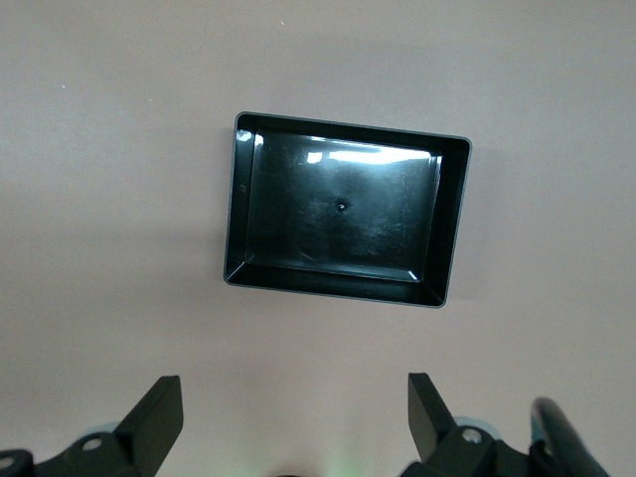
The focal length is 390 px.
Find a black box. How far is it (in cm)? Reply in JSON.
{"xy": [332, 282], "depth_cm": 61.1}
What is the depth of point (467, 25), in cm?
57.8
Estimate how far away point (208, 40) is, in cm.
59.1
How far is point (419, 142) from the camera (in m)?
0.569
